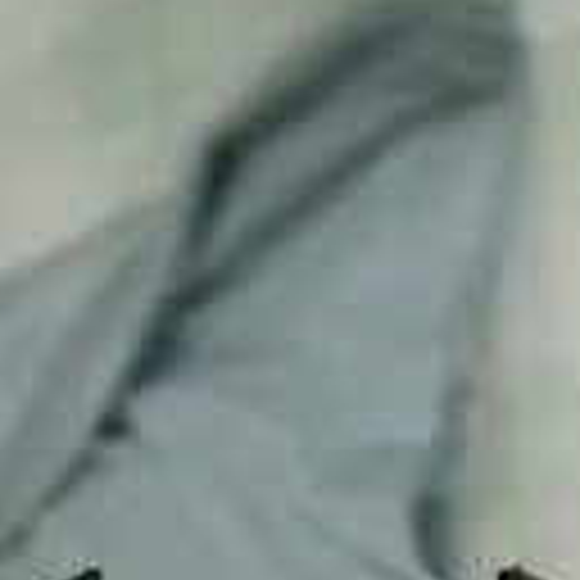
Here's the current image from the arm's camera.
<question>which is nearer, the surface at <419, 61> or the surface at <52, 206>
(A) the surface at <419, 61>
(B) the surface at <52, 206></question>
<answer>A</answer>
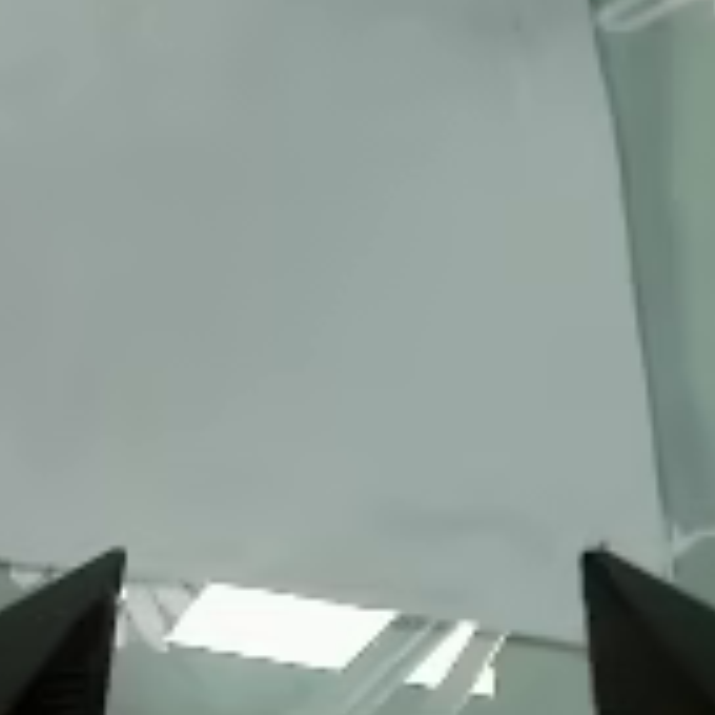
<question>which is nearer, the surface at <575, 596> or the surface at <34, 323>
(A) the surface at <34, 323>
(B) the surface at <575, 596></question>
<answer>B</answer>
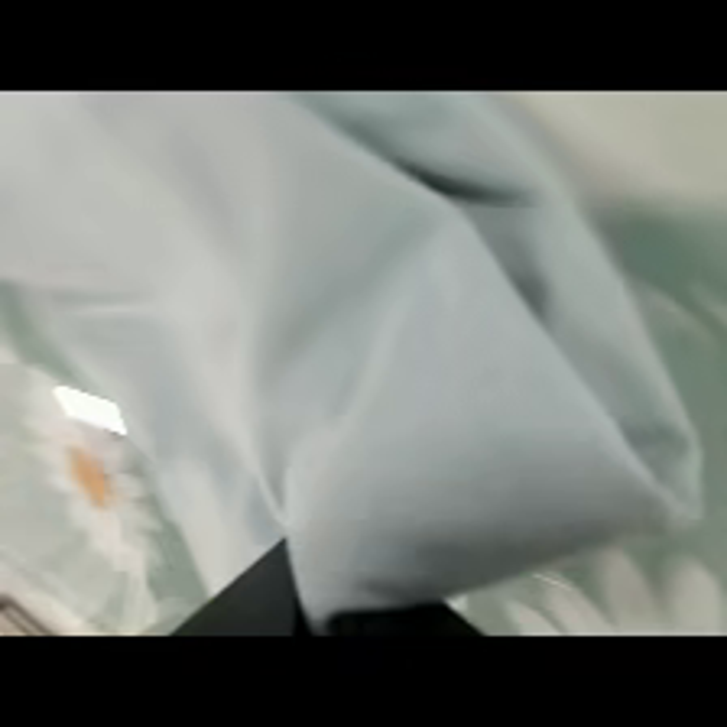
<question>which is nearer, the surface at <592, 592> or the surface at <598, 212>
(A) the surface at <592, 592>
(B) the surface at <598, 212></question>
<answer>B</answer>
